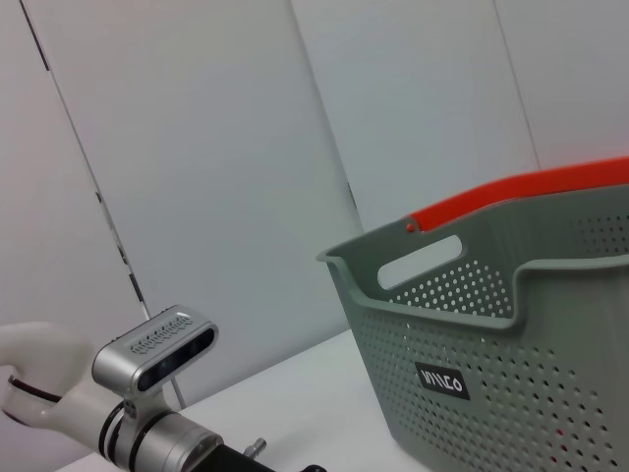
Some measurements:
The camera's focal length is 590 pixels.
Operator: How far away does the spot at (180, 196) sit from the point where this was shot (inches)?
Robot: 35.9
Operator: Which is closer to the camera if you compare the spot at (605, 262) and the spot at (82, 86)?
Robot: spot at (605, 262)
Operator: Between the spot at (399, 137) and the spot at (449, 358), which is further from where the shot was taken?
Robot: spot at (399, 137)
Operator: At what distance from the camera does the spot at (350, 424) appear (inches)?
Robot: 25.6
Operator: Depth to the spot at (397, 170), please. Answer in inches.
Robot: 34.1
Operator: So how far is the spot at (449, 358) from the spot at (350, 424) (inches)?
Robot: 10.9
